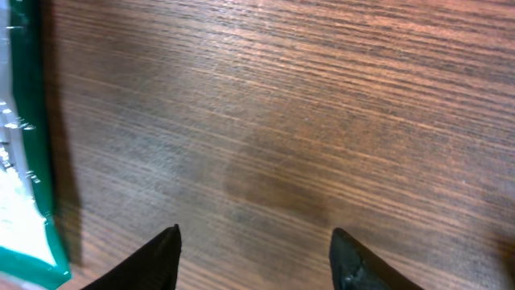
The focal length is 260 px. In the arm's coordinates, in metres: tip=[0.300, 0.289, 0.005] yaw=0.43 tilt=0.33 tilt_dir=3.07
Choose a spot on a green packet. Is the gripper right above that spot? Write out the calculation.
Green packet: at (33, 257)
Going straight down, the gripper lands at: (266, 217)
Offset right in the picture: about -0.146 m
Offset up in the picture: about -0.051 m
Picture right, in the arm's axes = (cos(yaw), sin(yaw)) = (cos(0.43), sin(0.43)) = (0.909, 0.417)
Picture up, in the arm's axes = (-sin(yaw), cos(yaw)) = (-0.417, 0.909)
Move = offset right * picture right + offset up * picture up = -0.146 * (0.909, 0.417) + (-0.051) * (-0.417, 0.909) = (-0.111, -0.107) m
Target = tip + move = (0.300, 0.289) + (-0.111, -0.107) = (0.189, 0.182) m
Length of the move = sqrt((-0.111)^2 + (-0.107)^2) = 0.154 m
Lined up (within 0.02 m)? 0.154 >= 0.02, so no
